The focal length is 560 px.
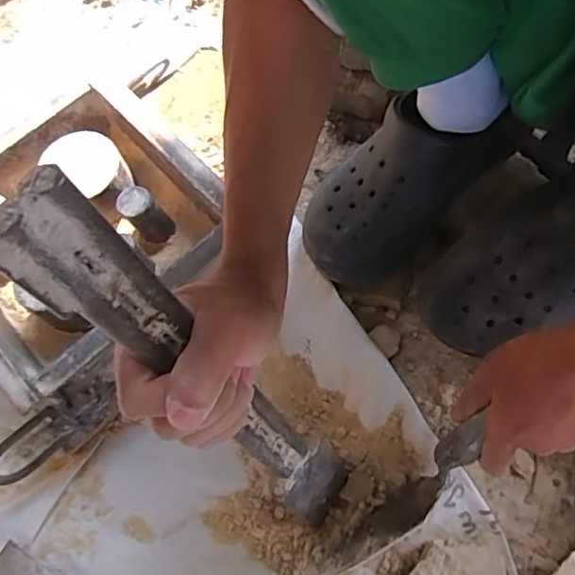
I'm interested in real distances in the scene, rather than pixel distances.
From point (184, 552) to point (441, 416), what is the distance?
0.253m

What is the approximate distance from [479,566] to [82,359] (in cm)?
35.1

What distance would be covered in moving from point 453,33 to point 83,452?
46.7 cm

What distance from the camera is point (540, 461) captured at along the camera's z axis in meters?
0.487

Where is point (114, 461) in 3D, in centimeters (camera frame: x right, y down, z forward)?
(-15.9, 15.8, 53.2)

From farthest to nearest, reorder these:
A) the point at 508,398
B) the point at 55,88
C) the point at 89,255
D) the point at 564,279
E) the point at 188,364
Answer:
the point at 55,88
the point at 564,279
the point at 508,398
the point at 188,364
the point at 89,255

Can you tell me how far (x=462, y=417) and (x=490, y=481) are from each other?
0.085 meters

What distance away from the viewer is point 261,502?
1.644 ft

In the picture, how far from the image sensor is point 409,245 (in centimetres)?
53.1

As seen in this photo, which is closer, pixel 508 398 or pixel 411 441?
pixel 508 398

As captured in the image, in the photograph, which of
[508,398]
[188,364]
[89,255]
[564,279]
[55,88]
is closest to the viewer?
[89,255]

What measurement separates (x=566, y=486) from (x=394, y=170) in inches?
12.21

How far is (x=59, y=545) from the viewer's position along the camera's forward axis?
0.511 meters

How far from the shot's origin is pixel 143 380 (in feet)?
0.837

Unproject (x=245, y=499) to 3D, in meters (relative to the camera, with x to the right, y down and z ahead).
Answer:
(-0.036, 0.184, 0.503)

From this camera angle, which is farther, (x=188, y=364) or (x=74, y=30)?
(x=74, y=30)

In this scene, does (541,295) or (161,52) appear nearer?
(541,295)

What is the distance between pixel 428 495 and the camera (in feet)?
1.439

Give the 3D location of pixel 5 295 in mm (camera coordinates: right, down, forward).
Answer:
(-265, 5, 535)

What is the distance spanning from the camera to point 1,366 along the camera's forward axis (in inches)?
17.50

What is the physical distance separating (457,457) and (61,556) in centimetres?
35.0

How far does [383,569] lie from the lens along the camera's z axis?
0.470 m

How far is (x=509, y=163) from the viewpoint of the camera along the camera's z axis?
1.801ft
